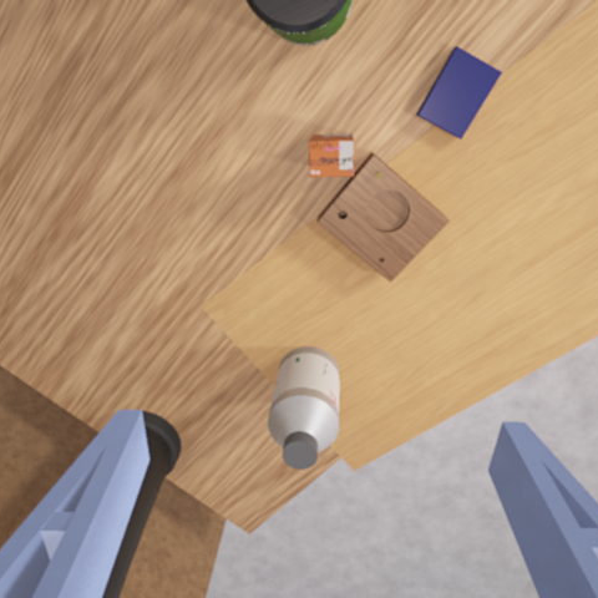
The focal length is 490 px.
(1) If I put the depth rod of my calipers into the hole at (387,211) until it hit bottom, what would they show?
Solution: 0.6 centimetres.
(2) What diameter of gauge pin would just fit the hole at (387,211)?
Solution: 3.8 centimetres.
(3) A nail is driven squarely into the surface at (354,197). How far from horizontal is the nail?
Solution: 90 deg.
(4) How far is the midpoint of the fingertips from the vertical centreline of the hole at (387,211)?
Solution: 5.9 centimetres.
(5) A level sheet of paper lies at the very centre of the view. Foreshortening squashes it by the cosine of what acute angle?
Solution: 23 deg.
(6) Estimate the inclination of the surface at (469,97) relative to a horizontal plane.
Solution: 0 deg.
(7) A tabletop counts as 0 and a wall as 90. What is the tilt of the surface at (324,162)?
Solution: 0 deg.
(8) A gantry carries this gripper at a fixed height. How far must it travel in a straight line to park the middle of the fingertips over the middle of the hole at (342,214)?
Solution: 4.1 centimetres.
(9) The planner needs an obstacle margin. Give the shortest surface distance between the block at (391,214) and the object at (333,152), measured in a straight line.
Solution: 0.6 centimetres.
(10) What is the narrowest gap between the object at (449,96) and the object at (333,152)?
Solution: 5.6 centimetres.
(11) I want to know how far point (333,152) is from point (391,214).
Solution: 8.9 centimetres.
